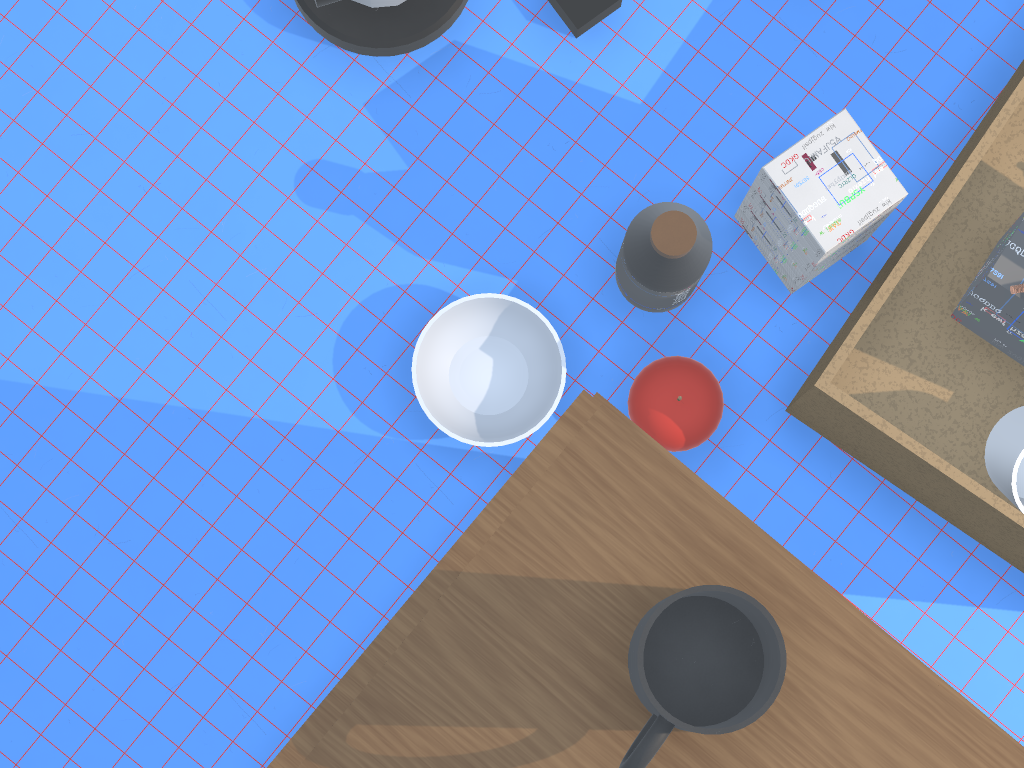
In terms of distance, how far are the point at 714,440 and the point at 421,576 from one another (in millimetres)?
229

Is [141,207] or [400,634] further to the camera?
[141,207]

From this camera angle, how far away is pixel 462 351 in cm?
200.4

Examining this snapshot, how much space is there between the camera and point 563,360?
196.7cm

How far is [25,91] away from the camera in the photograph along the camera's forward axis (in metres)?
2.023

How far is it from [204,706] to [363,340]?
0.281 meters

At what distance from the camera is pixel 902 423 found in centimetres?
200.4

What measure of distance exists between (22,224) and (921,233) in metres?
0.639

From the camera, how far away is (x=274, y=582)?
1.988 metres

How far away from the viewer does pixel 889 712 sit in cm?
148.9

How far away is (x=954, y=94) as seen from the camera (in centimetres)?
203.3

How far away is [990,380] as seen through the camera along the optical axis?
6.590 feet

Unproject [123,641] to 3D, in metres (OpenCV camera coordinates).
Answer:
(-0.273, 0.181, 1.982)

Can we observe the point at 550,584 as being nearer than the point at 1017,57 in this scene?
Yes

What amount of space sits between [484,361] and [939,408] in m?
0.325

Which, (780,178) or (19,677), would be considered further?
(19,677)

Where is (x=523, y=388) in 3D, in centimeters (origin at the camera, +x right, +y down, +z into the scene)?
(0.8, 0.3, 200.1)
